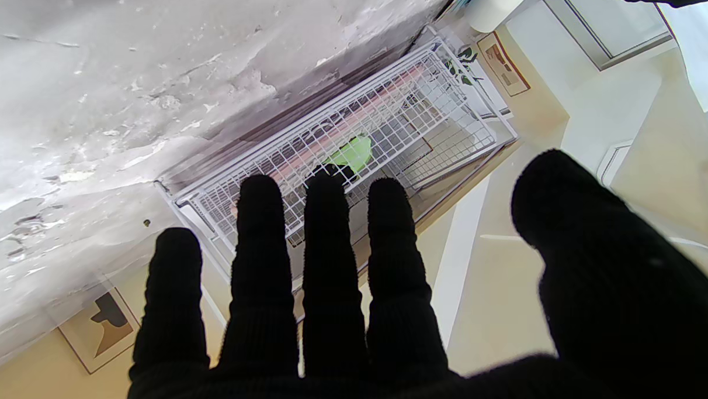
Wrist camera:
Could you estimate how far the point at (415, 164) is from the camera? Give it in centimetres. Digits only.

64.0

